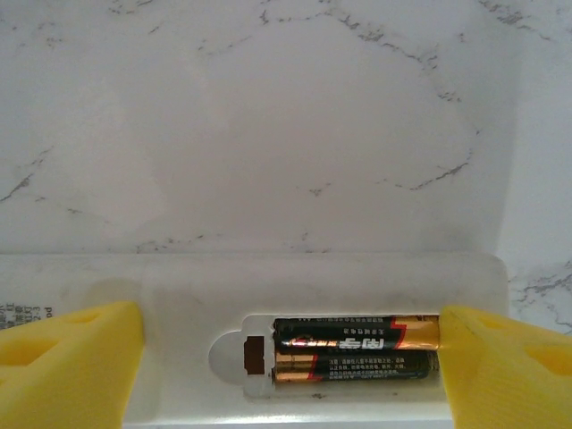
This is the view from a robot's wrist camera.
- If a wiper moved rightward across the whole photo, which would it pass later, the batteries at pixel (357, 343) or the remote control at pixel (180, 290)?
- the batteries
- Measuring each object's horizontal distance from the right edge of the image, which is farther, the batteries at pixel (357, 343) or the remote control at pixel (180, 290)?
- the remote control
